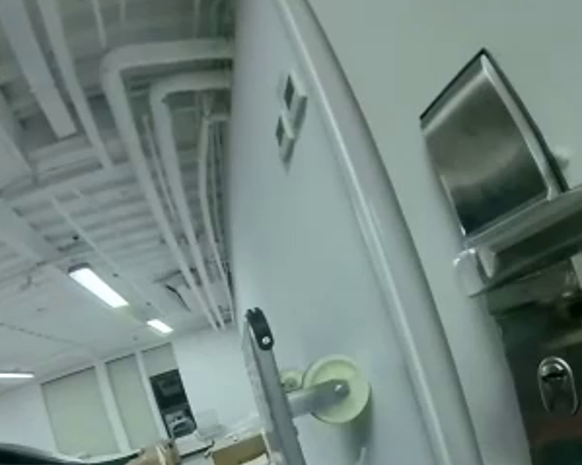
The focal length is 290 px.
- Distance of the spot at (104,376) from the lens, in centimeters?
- 515.4 centimeters
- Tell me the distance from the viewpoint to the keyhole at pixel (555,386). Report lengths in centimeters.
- 10.6 centimeters
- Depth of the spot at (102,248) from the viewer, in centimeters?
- 275.3 centimeters
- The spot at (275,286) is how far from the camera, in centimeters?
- 111.5 centimeters
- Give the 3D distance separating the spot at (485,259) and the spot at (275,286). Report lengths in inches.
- 41.0 inches
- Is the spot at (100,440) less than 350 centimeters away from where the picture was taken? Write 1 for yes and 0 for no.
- 0
